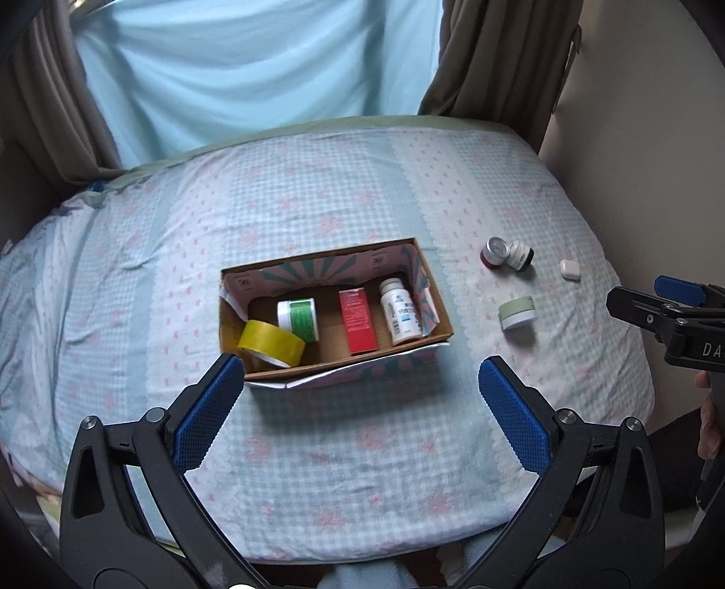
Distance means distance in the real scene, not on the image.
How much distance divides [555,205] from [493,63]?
18.71 inches

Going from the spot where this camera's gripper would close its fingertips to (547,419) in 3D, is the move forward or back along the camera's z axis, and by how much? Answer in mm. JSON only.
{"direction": "back", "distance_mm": 67}

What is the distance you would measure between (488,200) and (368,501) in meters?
0.64

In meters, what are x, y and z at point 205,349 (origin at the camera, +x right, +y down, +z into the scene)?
(-0.272, 0.119, 0.416)

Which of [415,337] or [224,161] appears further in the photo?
[224,161]

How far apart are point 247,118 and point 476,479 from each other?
114.0 cm

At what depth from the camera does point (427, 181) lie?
1.985 ft

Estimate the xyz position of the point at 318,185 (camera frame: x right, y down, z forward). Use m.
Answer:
(-0.099, -0.211, 0.591)

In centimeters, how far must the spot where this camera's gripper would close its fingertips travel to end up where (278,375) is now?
23.4

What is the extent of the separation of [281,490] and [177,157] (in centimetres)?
88.4

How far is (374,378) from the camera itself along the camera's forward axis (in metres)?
0.40

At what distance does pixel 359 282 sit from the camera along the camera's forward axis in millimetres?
472

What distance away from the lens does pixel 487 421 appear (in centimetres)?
36.6

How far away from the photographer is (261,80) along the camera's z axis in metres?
0.70

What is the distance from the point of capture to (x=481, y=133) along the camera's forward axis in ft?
2.34

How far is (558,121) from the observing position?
677 millimetres

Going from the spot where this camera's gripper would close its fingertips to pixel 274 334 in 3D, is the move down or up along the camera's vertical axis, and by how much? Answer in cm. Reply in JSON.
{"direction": "down", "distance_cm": 3.7}

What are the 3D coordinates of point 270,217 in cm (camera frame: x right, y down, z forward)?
(-19.2, -13.0, 54.9)

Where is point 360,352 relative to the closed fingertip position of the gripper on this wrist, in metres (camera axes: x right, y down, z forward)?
(-0.003, 0.070, 0.265)

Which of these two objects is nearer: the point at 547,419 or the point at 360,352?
the point at 547,419

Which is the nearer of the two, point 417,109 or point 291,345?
point 291,345

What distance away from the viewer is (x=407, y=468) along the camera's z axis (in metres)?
0.33

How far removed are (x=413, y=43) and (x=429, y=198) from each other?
0.61 m

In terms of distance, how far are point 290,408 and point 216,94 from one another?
0.96 meters

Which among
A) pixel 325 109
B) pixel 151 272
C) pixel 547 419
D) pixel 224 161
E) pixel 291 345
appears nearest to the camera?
pixel 547 419

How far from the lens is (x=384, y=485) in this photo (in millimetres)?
316

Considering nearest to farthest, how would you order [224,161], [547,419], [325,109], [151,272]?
[547,419] < [151,272] < [224,161] < [325,109]
